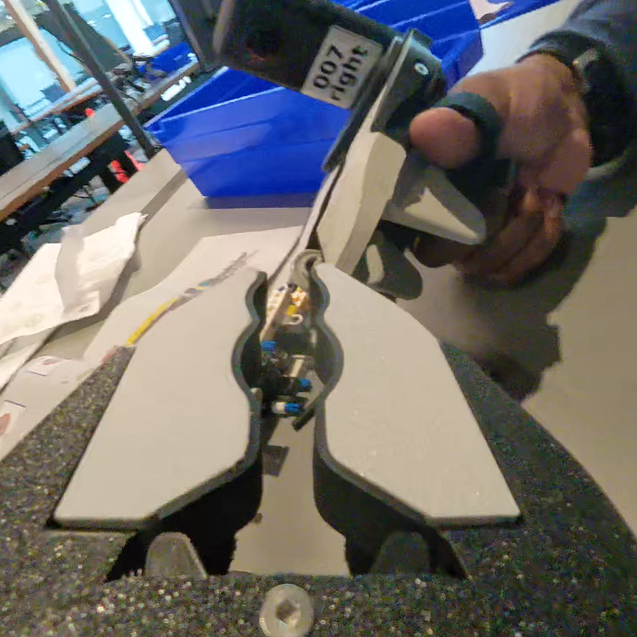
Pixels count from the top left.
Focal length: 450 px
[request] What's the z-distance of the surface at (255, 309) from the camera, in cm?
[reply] 11.6 cm
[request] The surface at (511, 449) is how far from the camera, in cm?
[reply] 7.5 cm
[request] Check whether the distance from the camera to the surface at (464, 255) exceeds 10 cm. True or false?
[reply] True
